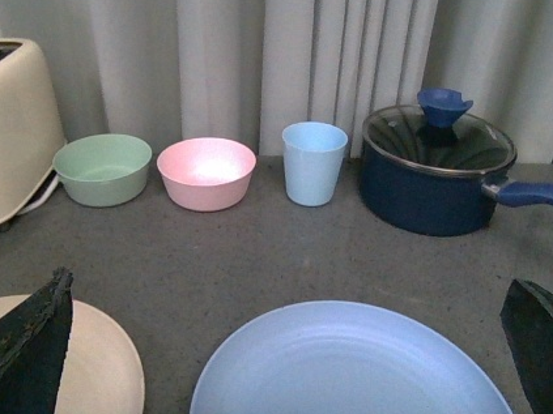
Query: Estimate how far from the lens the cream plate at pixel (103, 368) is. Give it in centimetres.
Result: 39.8 cm
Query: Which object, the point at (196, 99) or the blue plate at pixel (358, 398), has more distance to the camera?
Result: the point at (196, 99)
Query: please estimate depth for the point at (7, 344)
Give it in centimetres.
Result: 7.6 cm
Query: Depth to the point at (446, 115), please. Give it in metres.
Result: 0.572 m
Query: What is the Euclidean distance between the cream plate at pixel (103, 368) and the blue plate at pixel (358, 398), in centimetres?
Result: 19.6 cm
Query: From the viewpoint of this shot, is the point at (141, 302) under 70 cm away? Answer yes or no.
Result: yes
